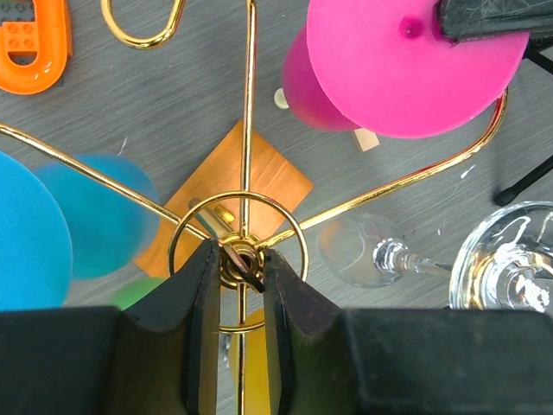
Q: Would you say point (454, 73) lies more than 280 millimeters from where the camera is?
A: no
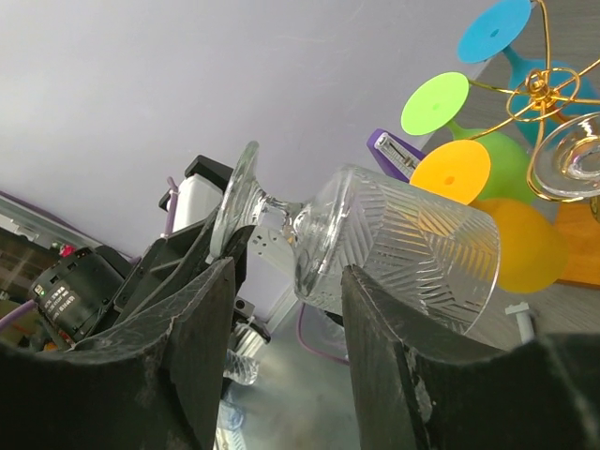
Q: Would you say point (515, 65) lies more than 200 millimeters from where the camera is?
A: yes
